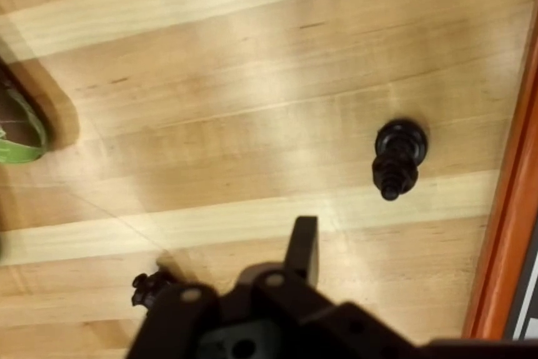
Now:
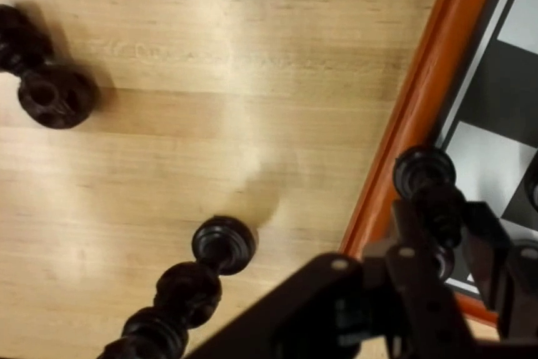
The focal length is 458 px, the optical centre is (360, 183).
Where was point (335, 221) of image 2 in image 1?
out of view
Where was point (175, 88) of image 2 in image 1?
hidden
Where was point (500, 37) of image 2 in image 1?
out of view
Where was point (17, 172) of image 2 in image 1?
out of view
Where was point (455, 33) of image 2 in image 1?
[512, 255]
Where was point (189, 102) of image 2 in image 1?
hidden
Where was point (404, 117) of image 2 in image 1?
[481, 317]
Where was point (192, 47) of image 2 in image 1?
hidden
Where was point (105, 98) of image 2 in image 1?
hidden
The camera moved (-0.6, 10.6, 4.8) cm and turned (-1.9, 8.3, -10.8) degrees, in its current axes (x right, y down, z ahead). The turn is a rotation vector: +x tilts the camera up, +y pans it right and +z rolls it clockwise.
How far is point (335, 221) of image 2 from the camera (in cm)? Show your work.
Same point in image 1: out of view, so can't triangulate
Estimated depth ≈ 26.2 cm
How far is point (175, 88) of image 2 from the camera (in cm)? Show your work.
Same point in image 1: hidden, so can't triangulate
Estimated depth ≈ 24.3 cm
